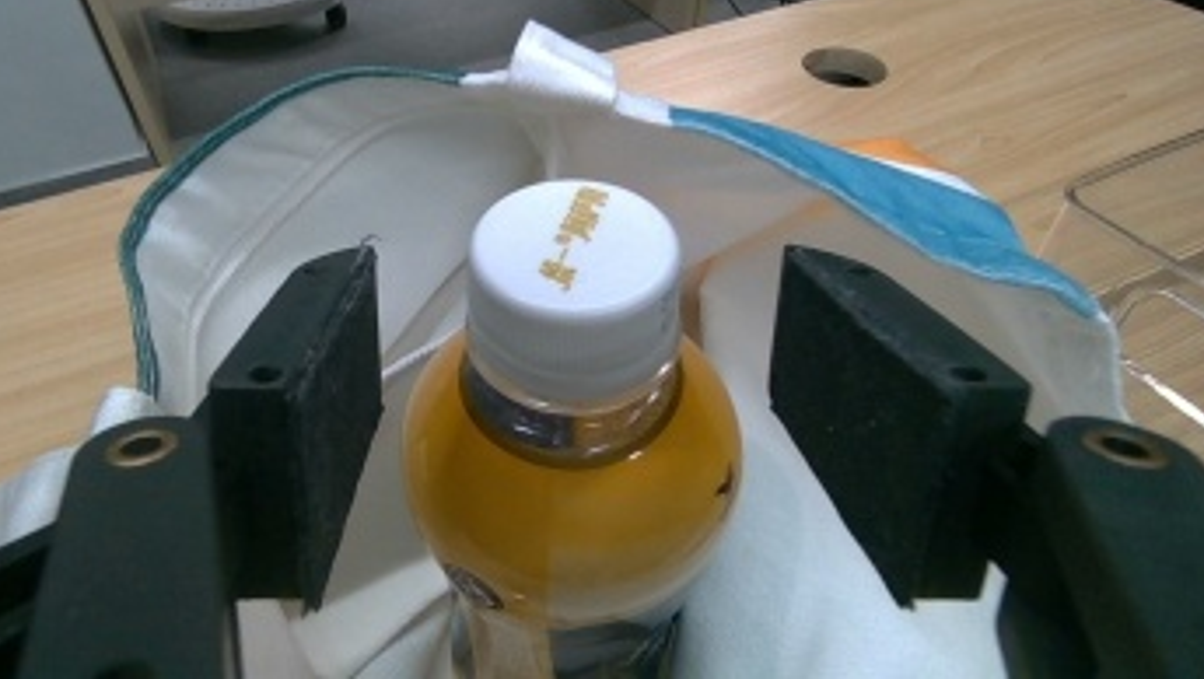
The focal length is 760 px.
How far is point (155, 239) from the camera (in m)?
0.176
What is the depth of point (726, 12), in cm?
173.6
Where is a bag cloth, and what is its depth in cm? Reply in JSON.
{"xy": [376, 155], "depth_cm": 19.4}
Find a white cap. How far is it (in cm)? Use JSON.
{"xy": [575, 257], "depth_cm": 10.1}
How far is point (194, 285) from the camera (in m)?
0.184
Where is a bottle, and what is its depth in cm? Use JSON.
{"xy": [572, 425], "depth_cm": 10.8}
